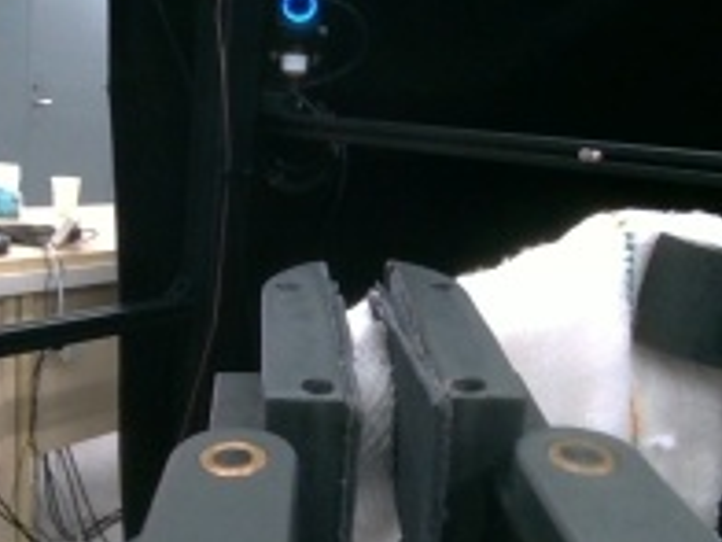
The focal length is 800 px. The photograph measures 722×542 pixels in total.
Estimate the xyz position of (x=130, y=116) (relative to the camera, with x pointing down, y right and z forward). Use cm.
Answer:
(-24.3, -36.3, 122.8)

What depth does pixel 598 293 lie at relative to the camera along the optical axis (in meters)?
0.17

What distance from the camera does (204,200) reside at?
4.374ft

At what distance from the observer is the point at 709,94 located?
101.9 cm

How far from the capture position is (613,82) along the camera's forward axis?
108.8 centimetres

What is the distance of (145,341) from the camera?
136.1 cm

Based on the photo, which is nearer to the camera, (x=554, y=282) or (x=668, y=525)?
(x=668, y=525)

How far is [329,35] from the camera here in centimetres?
135.2

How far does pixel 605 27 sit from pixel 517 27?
12.5 cm

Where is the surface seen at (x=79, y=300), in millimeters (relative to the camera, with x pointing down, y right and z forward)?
(59, -561, 1537)

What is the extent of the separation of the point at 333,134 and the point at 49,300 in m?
0.64

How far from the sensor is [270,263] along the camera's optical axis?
1449 mm

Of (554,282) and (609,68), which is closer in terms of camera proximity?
(554,282)

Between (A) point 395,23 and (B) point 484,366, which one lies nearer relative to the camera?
(B) point 484,366

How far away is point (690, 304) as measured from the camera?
168 millimetres

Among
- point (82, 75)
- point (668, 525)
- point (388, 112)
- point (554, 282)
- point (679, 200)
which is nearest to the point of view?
point (668, 525)

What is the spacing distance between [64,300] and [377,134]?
2.324 feet

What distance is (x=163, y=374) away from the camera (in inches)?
55.41

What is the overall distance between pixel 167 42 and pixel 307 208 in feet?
1.22

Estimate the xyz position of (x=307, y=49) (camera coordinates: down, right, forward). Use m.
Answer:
(-0.371, -0.094, 1.350)

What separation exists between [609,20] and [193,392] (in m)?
0.88

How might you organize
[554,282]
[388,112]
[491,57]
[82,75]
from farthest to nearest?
1. [82,75]
2. [388,112]
3. [491,57]
4. [554,282]

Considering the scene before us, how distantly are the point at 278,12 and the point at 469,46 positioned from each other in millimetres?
331
